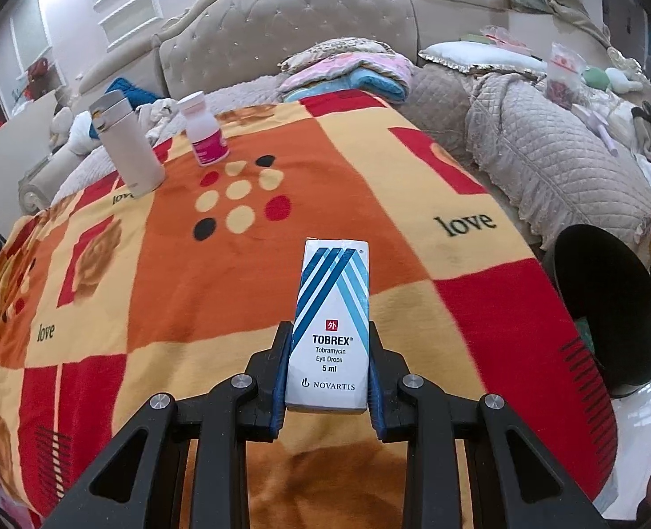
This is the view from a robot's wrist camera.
the point at column 307, row 280 depth (from camera): 10.9 centimetres
depth order the point at column 199, row 206 vs the point at column 436, row 337 - farther: The point at column 199, row 206
closer to camera (the point at column 416, row 64 vs the point at column 408, row 305): The point at column 408, row 305
the point at column 314, row 395 vs the point at column 255, row 215 nearer: The point at column 314, row 395
d(the point at column 199, row 206, the point at column 416, row 64): 165.2 centimetres
